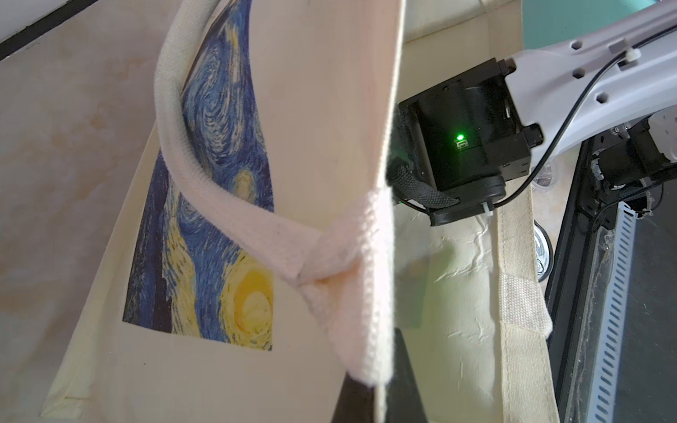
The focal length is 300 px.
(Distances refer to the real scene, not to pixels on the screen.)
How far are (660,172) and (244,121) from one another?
0.543 metres

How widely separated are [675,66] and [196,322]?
30.9 centimetres

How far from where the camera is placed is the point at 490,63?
0.168 meters

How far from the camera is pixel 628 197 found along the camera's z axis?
44.1 cm

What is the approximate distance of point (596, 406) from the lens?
362 mm

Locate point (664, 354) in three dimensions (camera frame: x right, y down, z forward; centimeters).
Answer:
(48.1, 19.9, 39.7)

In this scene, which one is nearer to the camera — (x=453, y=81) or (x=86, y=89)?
(x=453, y=81)

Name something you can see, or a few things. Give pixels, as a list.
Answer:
- white handle (204,186)

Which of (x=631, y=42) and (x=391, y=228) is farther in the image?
(x=631, y=42)

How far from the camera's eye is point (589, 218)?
436 millimetres

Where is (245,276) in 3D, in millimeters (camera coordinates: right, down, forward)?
(-49, 32, 172)

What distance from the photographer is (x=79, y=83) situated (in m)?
0.368

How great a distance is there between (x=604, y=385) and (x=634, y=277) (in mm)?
171

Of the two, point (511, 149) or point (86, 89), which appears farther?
point (86, 89)

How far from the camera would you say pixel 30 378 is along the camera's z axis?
30.0 cm

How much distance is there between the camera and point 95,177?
34.6cm

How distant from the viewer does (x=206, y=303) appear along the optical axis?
19.2 cm

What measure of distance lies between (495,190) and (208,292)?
0.182 metres
